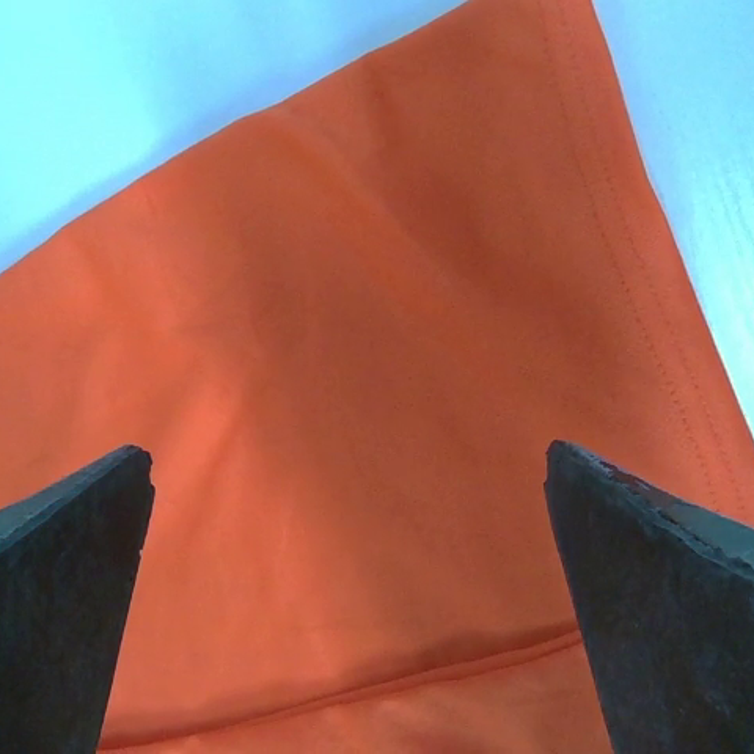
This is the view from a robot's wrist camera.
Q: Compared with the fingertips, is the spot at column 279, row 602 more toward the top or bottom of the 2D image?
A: The spot at column 279, row 602 is closer to the bottom edge than the fingertips.
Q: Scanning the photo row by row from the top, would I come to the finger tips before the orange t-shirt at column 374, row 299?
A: No.
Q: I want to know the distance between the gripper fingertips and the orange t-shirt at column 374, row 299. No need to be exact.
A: The distance from the fingertips to the orange t-shirt at column 374, row 299 is 10 cm.
